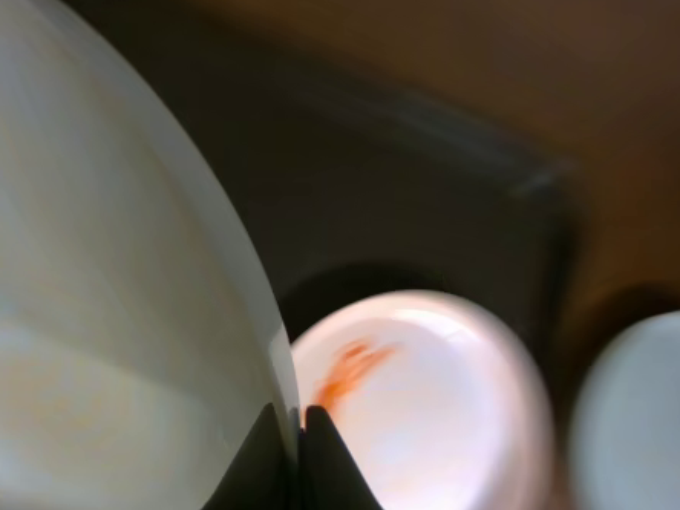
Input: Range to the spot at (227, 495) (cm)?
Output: 6.0 centimeters
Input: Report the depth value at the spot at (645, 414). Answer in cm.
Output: 39.9 centimeters
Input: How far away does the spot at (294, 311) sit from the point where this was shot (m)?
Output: 0.299 meters
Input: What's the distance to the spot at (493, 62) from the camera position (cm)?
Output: 36.8 centimeters
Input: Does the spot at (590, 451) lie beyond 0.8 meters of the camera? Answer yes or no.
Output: No
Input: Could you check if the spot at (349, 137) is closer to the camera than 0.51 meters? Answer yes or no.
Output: Yes
